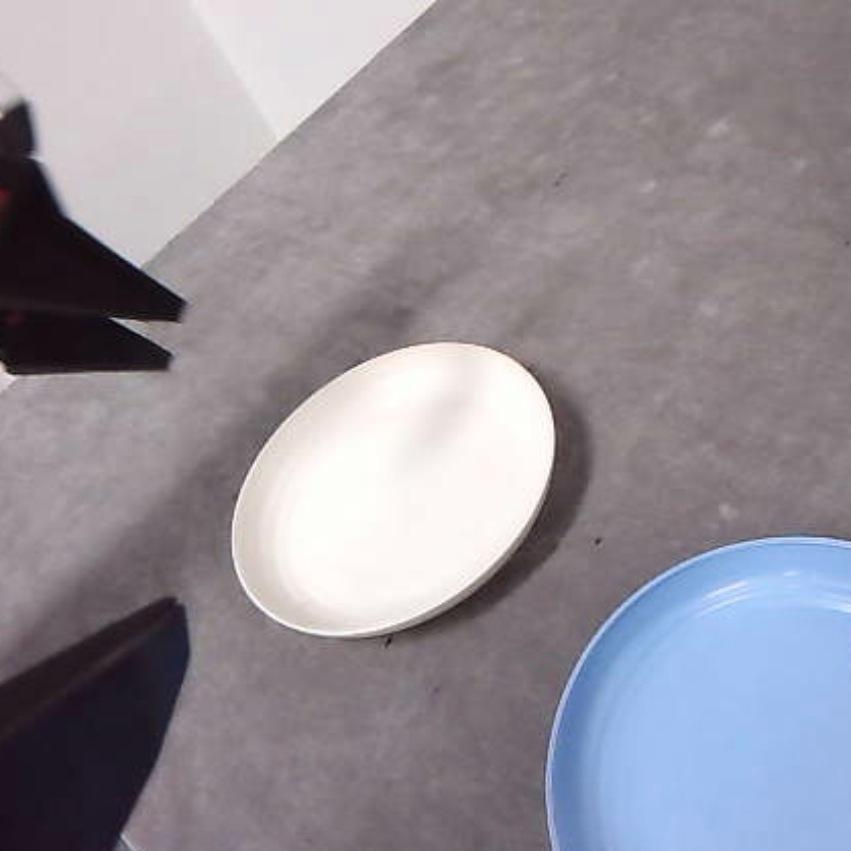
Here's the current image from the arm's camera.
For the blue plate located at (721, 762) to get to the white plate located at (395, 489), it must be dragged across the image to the left.
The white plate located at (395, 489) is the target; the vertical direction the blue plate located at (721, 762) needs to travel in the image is up.
